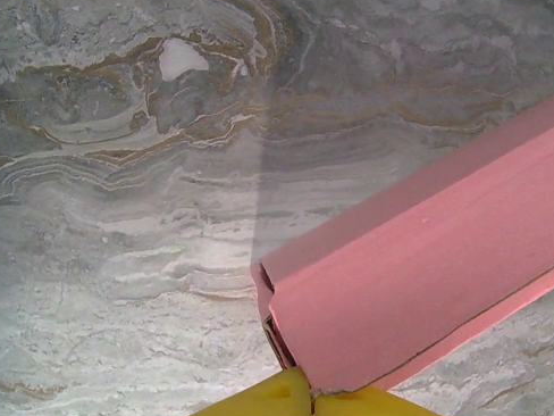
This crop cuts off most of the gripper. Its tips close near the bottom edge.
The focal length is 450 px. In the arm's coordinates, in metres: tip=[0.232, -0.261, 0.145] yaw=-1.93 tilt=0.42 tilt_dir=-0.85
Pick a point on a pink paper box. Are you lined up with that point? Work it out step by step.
Pink paper box: at (469, 251)
Where the gripper would land: (255, 280)
Offset right in the image ~ 0.042 m
Offset up in the image ~ 0.028 m
Image right, in the arm's axes = (cos(yaw), sin(yaw)) = (cos(-1.93), sin(-1.93)) = (-0.352, -0.936)
Image up, in the arm's axes = (-sin(yaw), cos(yaw)) = (0.936, -0.352)
Move = offset right * image right + offset up * image up = 0.042 * (-0.352, -0.936) + 0.028 * (0.936, -0.352) = (0.011, -0.049) m
Target = tip + move = (0.232, -0.261) + (0.011, -0.049) = (0.243, -0.310) m
Distance to move = sqrt(0.011**2 + (-0.049)**2) = 0.050 m
Lined up (within 0.02 m)? 0.050 >= 0.02, so no
